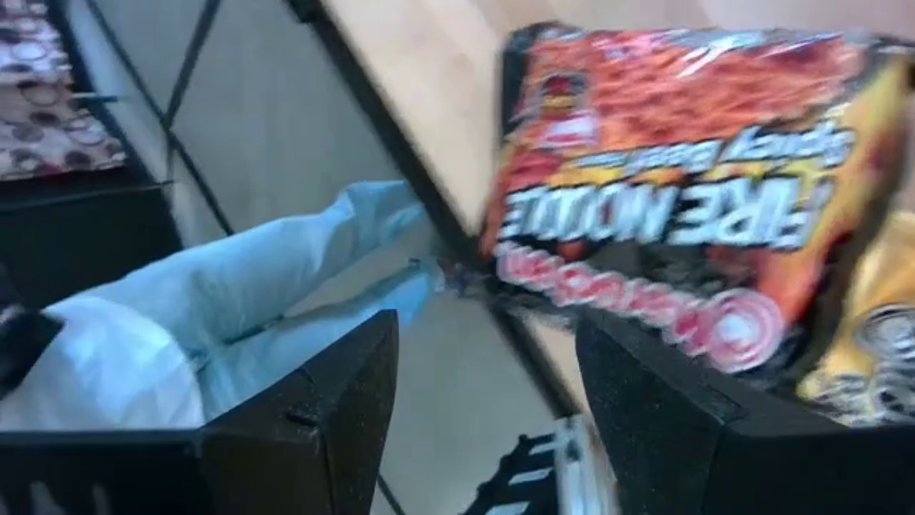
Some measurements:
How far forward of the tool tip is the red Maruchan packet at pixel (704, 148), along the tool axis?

39mm along the approach axis.

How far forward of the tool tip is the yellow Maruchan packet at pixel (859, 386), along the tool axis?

The yellow Maruchan packet at pixel (859, 386): 24mm.

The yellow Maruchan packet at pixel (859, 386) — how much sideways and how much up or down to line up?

The offset is 116mm right and 32mm down.

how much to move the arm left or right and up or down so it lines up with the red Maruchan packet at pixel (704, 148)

Shift 62mm right and 38mm up.

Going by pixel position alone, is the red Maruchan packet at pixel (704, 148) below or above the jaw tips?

The red Maruchan packet at pixel (704, 148) appears above the jaw tips in the photo.

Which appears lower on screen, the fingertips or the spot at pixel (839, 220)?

The fingertips are lower in the shot.

